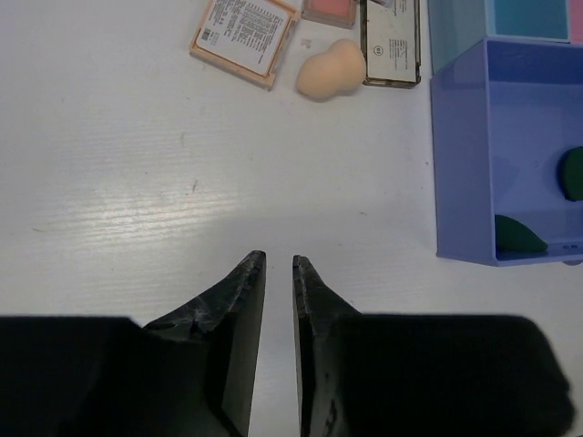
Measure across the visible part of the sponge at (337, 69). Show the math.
Real size ≈ 5.6 cm
Opposite edges: (300, 93), (362, 54)
Apparent size = √((362 - 300)² + (93 - 54)²) = 73 px
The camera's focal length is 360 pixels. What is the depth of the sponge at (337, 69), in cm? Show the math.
Depth = focal length × real size / apparent size = 360 × 5.6 / 73 = 27.6 cm
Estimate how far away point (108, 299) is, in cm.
26.9
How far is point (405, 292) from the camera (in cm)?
31.8
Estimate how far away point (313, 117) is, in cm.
30.3
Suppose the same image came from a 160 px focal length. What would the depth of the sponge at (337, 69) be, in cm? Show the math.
Depth = focal length × real size / apparent size = 160 × 5.6 / 73 = 12.3 cm
